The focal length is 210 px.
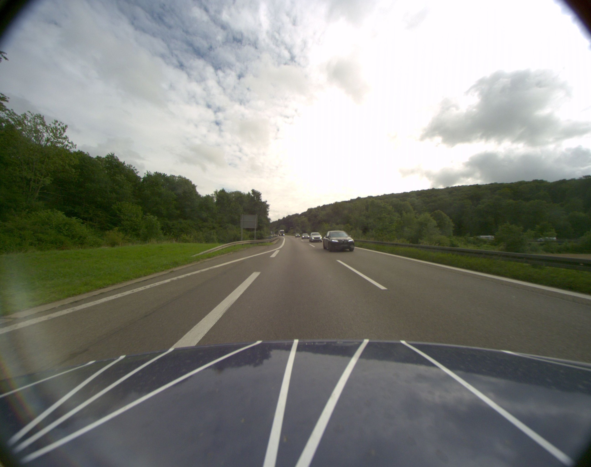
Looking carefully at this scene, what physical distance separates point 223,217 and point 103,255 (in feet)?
143

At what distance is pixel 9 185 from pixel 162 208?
19.9m

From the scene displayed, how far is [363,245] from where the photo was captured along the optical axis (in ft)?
67.3

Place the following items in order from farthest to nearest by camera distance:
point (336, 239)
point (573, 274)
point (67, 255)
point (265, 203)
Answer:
point (265, 203) > point (336, 239) > point (67, 255) > point (573, 274)

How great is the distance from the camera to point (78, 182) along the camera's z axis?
3477cm

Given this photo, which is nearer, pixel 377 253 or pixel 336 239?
pixel 377 253

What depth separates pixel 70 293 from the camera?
222 inches

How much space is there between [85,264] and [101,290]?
591 cm

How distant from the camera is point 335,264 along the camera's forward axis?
1060cm

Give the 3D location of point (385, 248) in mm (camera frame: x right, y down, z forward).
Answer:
(6587, 960, 15412)

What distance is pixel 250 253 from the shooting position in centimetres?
1772

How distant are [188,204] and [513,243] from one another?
10174 cm

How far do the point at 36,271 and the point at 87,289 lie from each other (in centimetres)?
438

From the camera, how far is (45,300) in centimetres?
505

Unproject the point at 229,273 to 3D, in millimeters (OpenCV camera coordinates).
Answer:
(-2925, 1638, 8973)

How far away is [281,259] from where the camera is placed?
13696 millimetres

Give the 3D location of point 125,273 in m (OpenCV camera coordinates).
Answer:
(-6.88, 1.50, 8.34)

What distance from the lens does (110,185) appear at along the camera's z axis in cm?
3930

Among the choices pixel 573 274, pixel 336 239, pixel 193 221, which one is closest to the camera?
pixel 573 274

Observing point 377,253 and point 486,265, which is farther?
point 377,253

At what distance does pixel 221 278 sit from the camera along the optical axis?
8.02 meters

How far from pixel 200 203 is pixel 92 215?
2089 centimetres
